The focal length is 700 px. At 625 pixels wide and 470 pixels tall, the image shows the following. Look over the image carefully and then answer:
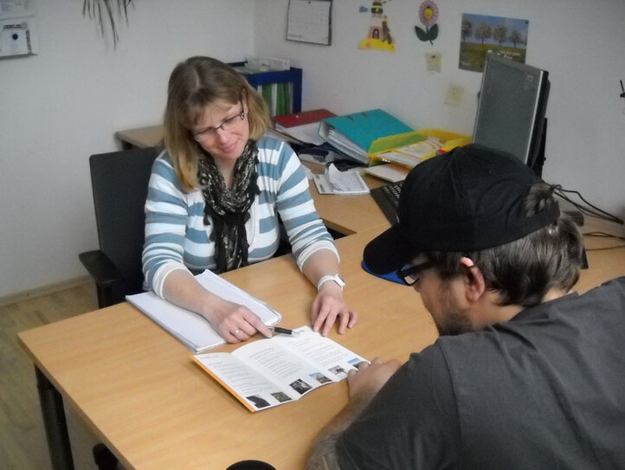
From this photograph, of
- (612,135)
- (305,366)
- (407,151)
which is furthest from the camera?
(407,151)

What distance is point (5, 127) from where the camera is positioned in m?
2.90

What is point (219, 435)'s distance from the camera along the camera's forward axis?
1.21 meters

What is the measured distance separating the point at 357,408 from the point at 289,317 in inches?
17.5

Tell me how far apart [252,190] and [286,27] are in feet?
5.42

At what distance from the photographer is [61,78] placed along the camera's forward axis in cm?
299

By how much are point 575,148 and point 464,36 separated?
59 cm

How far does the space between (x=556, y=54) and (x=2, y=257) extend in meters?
2.39

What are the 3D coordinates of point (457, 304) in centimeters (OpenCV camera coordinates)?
(22, 10, 104)

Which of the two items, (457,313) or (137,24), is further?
(137,24)

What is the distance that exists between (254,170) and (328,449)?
1006 mm

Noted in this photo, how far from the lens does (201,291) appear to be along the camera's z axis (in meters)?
1.63

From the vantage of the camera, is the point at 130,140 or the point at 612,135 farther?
the point at 130,140

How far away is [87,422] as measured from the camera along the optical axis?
1259mm

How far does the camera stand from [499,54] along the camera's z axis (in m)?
2.39

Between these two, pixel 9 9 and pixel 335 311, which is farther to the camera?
pixel 9 9

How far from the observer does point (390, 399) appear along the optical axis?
938 millimetres

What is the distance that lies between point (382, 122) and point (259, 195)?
1027 millimetres

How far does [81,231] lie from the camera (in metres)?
3.24

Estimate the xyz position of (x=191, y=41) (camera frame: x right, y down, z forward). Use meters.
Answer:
(-0.58, -0.93, 3.34)

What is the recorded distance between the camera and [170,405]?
1289mm

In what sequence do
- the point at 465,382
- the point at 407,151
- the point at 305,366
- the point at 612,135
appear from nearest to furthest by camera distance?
the point at 465,382 → the point at 305,366 → the point at 612,135 → the point at 407,151

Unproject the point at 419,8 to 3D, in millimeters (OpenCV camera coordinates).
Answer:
(410, -869, 2672)
